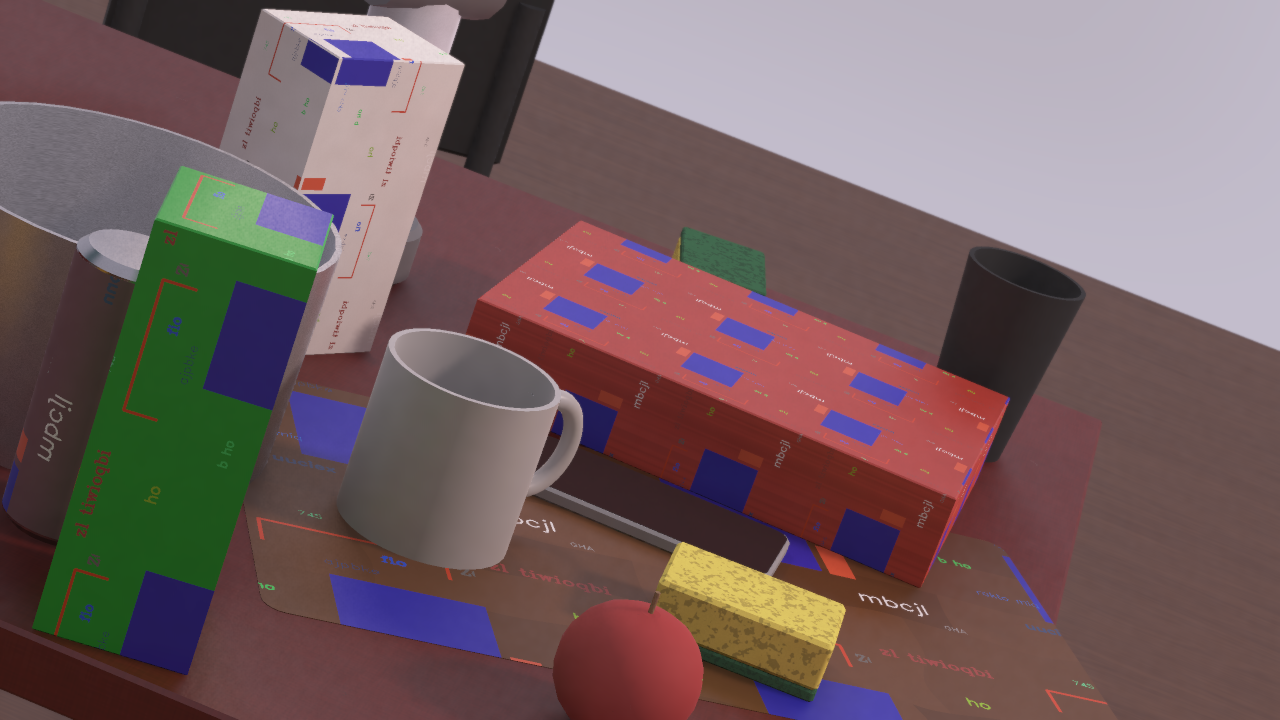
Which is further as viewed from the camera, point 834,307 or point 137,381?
point 834,307

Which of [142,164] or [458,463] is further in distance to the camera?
[142,164]

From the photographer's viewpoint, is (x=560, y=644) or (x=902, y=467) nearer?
(x=560, y=644)

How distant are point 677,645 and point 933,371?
1.693ft

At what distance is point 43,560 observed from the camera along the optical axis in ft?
4.366

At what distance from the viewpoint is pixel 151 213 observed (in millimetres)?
1561

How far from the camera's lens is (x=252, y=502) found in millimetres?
1457

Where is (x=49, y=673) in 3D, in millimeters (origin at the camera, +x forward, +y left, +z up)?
(1268, 243, -129)

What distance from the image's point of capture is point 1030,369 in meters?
1.837

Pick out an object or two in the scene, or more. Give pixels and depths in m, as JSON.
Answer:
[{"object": "cup", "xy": [1008, 328], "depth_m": 1.821}, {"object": "box", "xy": [182, 419], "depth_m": 1.238}]

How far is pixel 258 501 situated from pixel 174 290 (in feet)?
0.848

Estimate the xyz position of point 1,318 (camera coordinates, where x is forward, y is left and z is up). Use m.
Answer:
(1.382, 0.286, 0.019)

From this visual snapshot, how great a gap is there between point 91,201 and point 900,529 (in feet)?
1.491

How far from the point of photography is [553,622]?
144.5 cm

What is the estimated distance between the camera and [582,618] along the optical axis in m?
1.340

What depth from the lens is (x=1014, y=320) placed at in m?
1.818

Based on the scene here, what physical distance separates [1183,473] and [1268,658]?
0.709m

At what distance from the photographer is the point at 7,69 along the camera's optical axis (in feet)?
6.338
